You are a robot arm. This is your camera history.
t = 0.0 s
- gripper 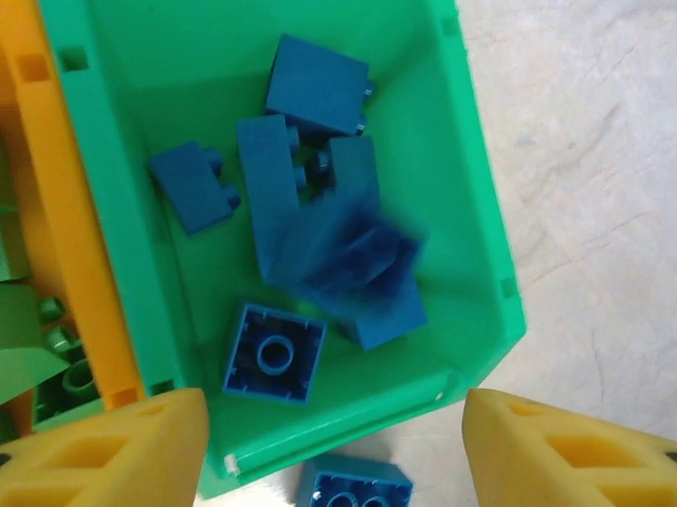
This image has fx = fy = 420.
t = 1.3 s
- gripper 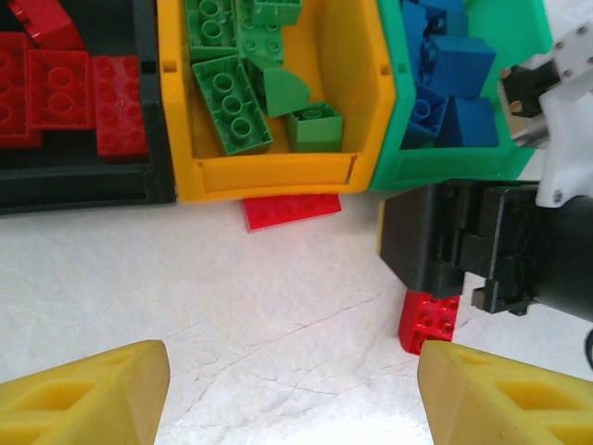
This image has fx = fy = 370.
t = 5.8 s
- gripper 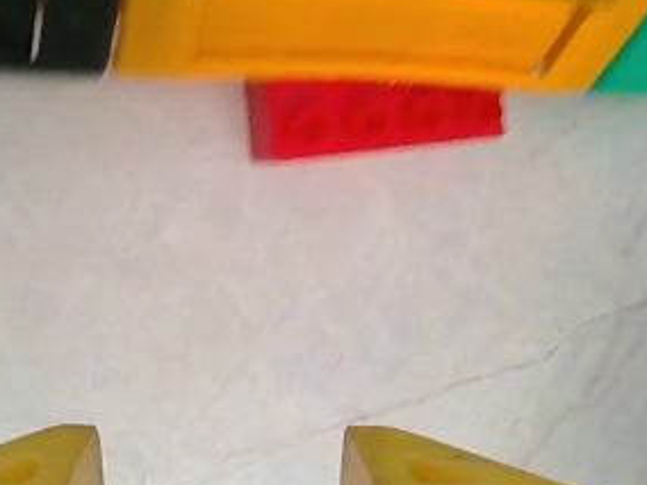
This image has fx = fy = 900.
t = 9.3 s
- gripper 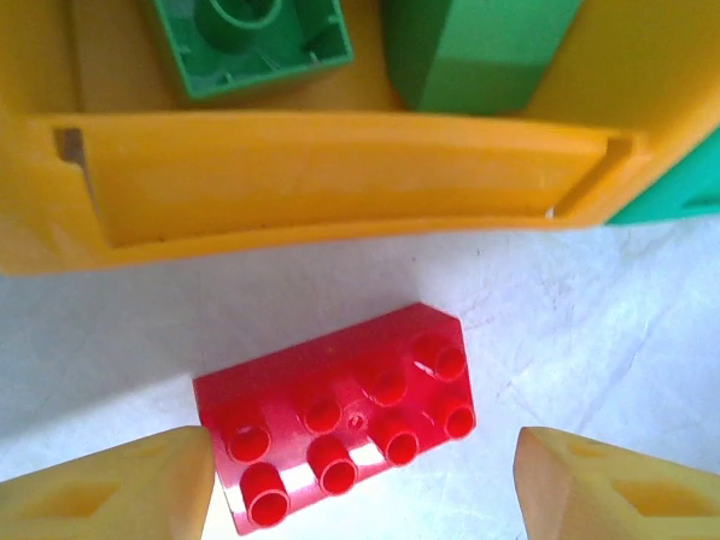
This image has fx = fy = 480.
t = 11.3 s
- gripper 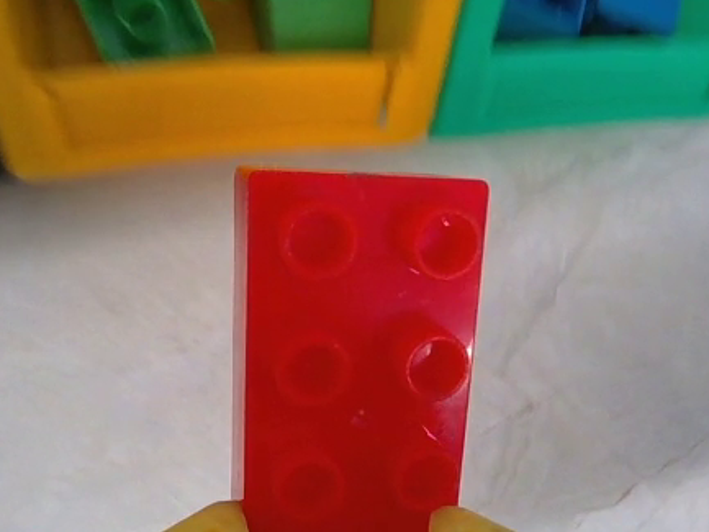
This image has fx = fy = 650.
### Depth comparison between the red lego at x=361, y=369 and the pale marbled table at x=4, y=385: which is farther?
the pale marbled table

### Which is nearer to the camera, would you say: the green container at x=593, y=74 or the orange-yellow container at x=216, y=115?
the orange-yellow container

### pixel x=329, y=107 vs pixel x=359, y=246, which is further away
pixel x=329, y=107

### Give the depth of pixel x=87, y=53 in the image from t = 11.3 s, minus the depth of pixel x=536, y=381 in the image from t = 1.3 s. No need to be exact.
5 inches

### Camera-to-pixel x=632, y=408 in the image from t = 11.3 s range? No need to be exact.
10 inches

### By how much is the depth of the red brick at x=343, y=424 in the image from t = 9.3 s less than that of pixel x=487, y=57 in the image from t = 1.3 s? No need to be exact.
6 inches

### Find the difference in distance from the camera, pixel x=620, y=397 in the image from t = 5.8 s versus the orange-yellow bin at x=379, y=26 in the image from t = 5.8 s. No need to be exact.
3 inches

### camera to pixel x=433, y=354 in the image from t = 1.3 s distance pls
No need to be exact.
3 inches

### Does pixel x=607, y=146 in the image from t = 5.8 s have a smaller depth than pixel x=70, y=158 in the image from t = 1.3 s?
no

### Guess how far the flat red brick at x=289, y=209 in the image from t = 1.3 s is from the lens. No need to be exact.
9 inches

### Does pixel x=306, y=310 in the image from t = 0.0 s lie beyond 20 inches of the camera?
no

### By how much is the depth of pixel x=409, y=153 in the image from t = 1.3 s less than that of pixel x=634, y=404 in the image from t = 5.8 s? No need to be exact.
2 inches

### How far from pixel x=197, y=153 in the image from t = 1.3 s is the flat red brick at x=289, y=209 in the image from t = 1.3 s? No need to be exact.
3 inches

